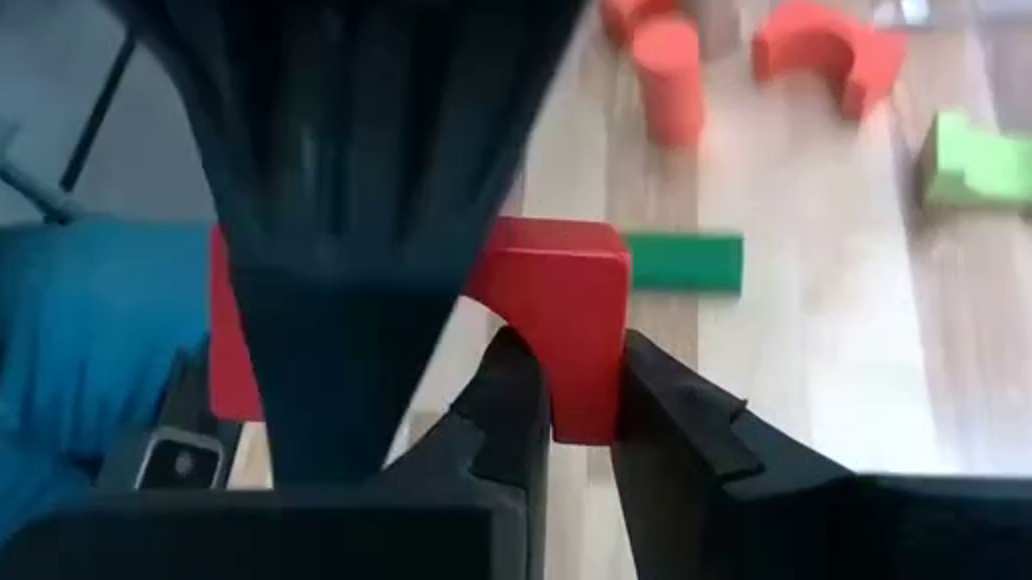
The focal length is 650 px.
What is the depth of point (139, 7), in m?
0.068
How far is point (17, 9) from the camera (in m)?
2.236
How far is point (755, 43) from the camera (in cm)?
31.9
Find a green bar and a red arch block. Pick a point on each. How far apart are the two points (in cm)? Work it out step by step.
Green bar: at (687, 263), depth ≈ 28.9 cm
Red arch block: at (811, 39), depth ≈ 31.0 cm
Difference in the image plane ≈ 12.6 cm
Depth difference = 31.0 - 28.9 = 2.1 cm
Straight-line distance = √(difference in the image plane² + depth difference²) = √(12.6² + 2.1²) = 12.8 cm
